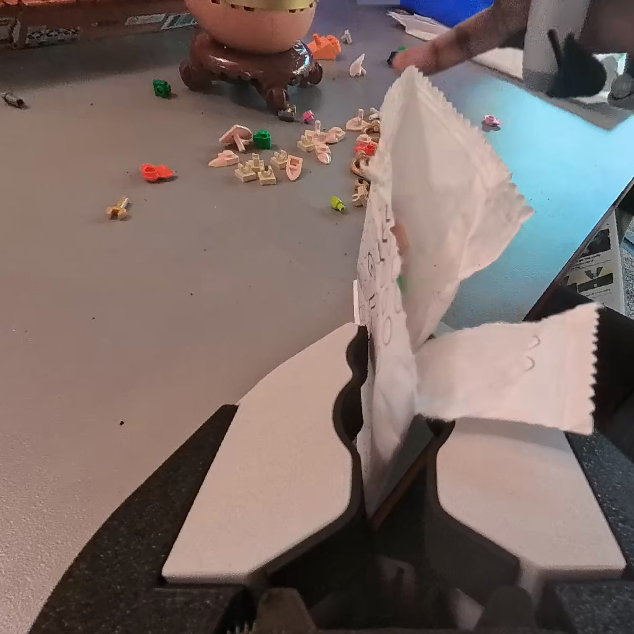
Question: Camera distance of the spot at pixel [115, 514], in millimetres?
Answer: It's about 76 mm away.

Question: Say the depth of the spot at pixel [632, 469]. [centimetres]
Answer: It's 6.7 cm away.

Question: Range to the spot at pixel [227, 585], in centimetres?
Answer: The spot at pixel [227, 585] sits about 6.2 cm away.

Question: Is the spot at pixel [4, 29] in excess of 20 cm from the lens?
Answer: yes

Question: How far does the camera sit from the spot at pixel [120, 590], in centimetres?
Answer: Estimated at 6.4 cm.

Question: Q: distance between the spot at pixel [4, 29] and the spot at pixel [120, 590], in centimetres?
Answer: Roughly 36.4 cm.

